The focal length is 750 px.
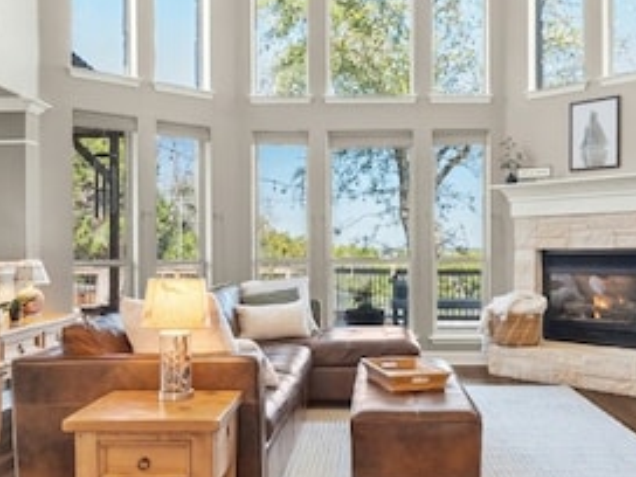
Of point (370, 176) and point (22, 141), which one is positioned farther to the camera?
point (370, 176)

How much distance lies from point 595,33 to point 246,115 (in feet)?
11.5

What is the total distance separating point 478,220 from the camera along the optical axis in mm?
7711

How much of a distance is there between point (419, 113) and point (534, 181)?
4.62 feet

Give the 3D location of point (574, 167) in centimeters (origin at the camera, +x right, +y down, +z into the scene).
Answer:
(243, -67, 700)

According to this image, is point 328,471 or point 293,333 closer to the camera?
point 328,471

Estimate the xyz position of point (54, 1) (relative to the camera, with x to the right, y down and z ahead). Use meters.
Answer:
(-2.24, -2.04, 6.68)

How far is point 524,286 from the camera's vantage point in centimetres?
722

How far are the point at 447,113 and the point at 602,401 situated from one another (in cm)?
334

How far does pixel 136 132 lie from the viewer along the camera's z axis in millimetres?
7274

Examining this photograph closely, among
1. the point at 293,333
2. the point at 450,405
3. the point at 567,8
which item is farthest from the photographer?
the point at 567,8

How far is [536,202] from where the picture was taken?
23.5 ft

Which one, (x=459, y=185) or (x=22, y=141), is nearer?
(x=22, y=141)

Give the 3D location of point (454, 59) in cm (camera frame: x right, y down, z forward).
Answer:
(143, -185, 779)

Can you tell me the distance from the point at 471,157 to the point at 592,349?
7.63 ft

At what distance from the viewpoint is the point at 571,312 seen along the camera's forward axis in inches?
277

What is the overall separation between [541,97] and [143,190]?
12.9 feet

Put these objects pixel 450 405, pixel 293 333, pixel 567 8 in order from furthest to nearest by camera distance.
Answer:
pixel 567 8
pixel 293 333
pixel 450 405

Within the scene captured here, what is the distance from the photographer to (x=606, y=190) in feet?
21.8

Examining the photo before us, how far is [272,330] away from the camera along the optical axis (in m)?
5.94

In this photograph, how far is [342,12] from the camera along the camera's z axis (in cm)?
792

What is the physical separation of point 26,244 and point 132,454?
13.7ft

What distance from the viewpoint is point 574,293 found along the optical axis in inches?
277
